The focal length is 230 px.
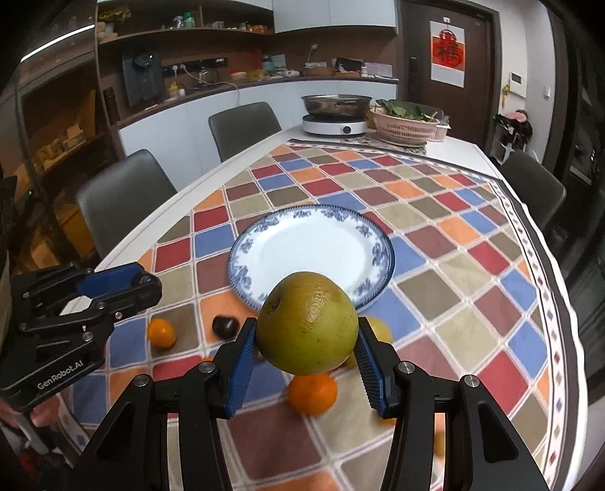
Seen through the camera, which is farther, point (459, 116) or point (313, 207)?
point (459, 116)

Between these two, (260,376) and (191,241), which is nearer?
(260,376)

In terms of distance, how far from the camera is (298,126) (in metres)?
0.917

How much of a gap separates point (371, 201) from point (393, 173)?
0.159 metres

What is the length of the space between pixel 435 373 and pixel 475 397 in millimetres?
165

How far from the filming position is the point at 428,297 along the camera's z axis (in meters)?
0.252

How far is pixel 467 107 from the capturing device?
56.89 inches

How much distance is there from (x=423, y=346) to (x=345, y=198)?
29.9cm

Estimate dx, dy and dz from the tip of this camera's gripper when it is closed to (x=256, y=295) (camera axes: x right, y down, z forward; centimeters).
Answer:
(-5.7, 0.3, 13.0)

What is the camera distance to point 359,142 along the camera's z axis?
0.693 metres

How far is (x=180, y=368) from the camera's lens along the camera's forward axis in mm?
204

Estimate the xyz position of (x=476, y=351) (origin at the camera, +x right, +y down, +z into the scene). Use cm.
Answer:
(18.8, 10.0, 19.3)

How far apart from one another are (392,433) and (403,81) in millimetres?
2320

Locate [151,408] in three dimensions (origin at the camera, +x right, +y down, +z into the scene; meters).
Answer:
(-0.051, 0.049, 0.052)

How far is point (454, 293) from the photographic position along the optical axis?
251 millimetres

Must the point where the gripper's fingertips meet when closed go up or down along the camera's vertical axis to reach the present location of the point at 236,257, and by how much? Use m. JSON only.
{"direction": "up", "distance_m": 0.040}

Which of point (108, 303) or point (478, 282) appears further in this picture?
point (478, 282)

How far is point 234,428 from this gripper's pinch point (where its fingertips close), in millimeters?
136

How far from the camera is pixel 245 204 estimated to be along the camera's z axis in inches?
16.94

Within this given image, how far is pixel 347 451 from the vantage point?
0.475 feet

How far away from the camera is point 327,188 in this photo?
1.485ft

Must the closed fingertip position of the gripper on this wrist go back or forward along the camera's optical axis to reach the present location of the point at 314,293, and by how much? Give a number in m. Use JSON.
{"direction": "back", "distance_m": 0.032}

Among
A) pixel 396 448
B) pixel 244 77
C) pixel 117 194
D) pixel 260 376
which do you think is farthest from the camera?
pixel 244 77

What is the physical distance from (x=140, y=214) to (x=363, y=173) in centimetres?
76.7

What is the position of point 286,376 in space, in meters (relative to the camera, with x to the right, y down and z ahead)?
(-0.019, 0.110, 0.201)

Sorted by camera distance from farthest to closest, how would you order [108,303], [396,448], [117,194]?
1. [117,194]
2. [108,303]
3. [396,448]

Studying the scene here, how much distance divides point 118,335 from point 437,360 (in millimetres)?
390
